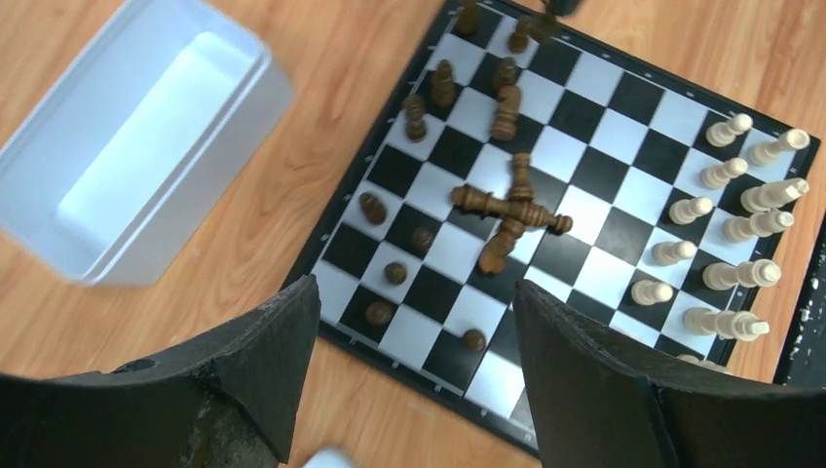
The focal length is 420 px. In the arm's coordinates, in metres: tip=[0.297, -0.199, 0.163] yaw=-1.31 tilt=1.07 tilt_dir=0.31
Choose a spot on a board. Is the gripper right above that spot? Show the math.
Board: pixel (615, 119)
Where the gripper would land: (434, 298)
Error right in the image ≈ 0.127 m
Error up in the image ≈ 0.127 m
Image right, in the arm's axes = (cos(yaw), sin(yaw)) = (cos(-1.31), sin(-1.31)) = (0.258, -0.966)
Image up, in the arm's axes = (-sin(yaw), cos(yaw)) = (0.966, 0.258)
Move = error right × image right + error up × image up = 0.127 × (0.258, -0.966) + 0.127 × (0.966, 0.258) = (0.155, -0.090) m
Target = tip + move = (0.297, -0.199) + (0.155, -0.090) = (0.452, -0.289) m
Length of the move = √(0.155² + (-0.090)²) = 0.179 m
Lined up (within 0.02 m)? 0.179 ≥ 0.02, so no
